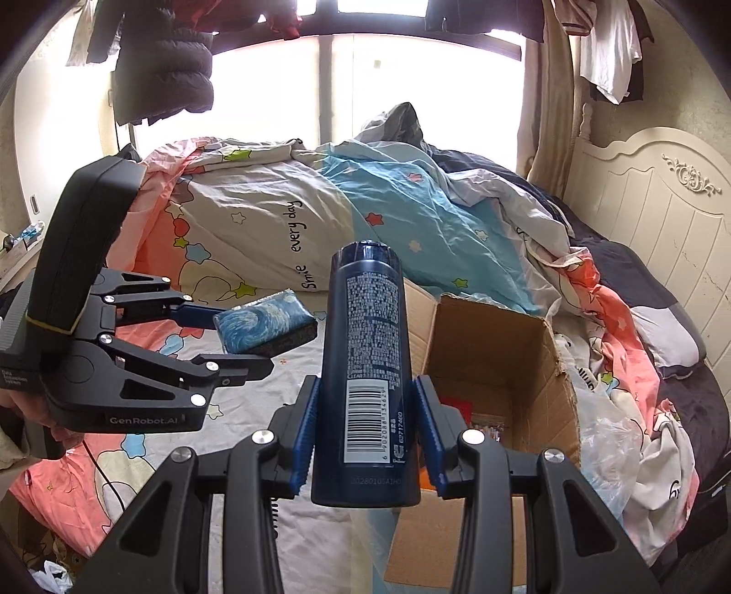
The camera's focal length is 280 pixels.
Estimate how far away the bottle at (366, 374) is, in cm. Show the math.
True size ≈ 3.7 cm
Edges: (321, 374), (411, 374)
Size in the image = 411 − 321 = 90 px
Distance = focal length × true size / size in the image = 280 × 3.7 / 90 = 11.5 cm
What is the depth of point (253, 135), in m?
1.041
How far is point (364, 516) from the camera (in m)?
0.279
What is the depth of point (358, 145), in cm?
57.5
